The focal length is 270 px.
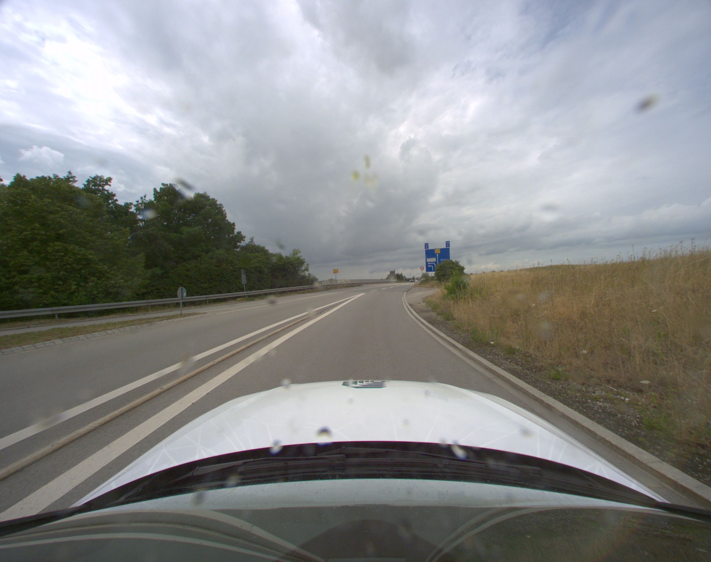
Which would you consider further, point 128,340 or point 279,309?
point 279,309

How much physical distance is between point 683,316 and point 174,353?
9.61 metres

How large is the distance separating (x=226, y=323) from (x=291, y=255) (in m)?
28.1

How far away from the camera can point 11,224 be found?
14.4 m

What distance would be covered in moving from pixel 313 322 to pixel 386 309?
477cm

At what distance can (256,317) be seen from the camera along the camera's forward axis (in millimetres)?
11825

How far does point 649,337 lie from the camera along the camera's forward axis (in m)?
4.00

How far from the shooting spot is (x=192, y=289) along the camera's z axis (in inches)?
1002

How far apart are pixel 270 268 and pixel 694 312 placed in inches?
1289

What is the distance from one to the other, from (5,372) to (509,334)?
999 centimetres

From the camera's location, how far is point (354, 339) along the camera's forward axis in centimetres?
702

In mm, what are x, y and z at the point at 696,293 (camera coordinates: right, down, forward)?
(5981, 246, 4740)

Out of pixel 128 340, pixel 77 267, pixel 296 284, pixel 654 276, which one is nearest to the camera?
pixel 654 276

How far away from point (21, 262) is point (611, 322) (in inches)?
946

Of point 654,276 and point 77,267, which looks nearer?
point 654,276

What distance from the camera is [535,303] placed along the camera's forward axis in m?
7.56

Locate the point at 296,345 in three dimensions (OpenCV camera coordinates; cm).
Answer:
(-156, 158, 650)

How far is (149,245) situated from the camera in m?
25.2

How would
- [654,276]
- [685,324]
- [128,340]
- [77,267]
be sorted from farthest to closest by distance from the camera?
[77,267]
[128,340]
[654,276]
[685,324]

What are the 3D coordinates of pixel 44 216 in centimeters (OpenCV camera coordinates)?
(-1974, -388, 1664)

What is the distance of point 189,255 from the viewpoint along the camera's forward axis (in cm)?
2809

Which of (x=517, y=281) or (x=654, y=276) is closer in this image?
(x=654, y=276)

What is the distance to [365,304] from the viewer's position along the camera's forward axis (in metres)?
16.7
